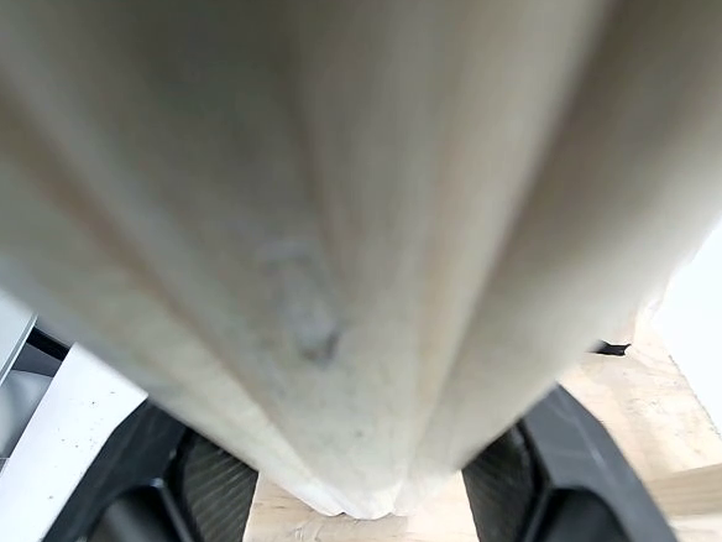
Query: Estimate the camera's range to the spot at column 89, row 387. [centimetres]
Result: 19.1 centimetres
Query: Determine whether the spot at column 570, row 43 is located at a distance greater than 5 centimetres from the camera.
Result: no
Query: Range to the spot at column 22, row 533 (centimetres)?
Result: 14.4 centimetres
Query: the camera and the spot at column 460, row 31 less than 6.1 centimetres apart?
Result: yes
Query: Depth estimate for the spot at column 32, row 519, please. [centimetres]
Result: 14.8 centimetres
